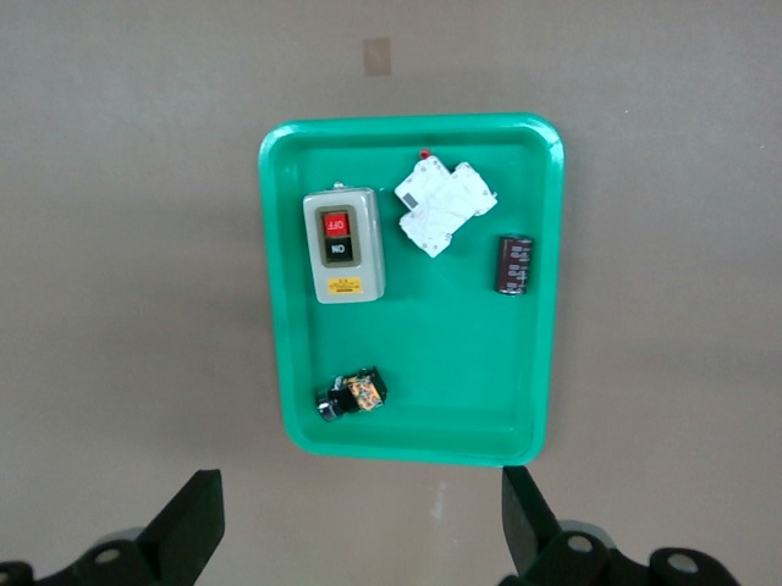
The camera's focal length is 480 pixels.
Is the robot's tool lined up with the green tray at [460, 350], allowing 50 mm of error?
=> nope
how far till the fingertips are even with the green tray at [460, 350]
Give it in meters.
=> About 0.304 m.
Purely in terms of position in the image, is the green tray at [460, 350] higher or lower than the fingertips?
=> Higher.
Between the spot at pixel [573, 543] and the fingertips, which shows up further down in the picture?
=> The spot at pixel [573, 543].
